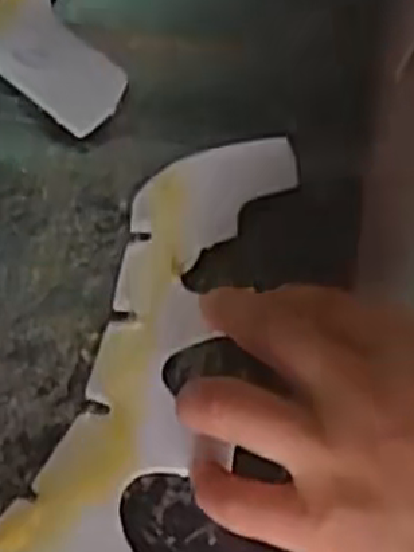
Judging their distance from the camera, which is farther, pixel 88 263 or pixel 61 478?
pixel 88 263

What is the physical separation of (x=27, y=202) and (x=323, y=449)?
16.3cm

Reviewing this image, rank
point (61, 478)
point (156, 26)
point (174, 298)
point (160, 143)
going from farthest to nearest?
point (156, 26), point (160, 143), point (174, 298), point (61, 478)

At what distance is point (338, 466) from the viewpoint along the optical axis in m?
0.272

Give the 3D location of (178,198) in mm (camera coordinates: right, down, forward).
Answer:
(-11, -29, 367)

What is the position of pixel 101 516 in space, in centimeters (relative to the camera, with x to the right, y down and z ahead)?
(-3.4, 7.7, 31.4)

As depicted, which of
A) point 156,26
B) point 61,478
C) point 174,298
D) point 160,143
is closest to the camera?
point 61,478

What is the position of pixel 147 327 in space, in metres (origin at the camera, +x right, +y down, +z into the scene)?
(-0.021, 0.018, 0.349)

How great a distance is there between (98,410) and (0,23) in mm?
176

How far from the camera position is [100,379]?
34.0 cm

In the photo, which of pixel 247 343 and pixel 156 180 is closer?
pixel 247 343

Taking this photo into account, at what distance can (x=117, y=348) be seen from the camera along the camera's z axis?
34.5 cm

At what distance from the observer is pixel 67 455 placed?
12.79 inches

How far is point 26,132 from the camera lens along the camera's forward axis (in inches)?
15.50

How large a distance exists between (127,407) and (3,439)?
44 millimetres

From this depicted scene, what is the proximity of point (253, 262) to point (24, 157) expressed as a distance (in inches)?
4.08

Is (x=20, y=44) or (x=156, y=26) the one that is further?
(x=156, y=26)

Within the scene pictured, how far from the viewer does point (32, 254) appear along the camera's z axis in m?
0.368

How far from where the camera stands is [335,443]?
274 millimetres

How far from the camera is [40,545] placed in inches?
11.99

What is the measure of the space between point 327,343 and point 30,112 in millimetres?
169

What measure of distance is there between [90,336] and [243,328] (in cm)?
5.9

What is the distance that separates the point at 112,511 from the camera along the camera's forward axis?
31.6 cm
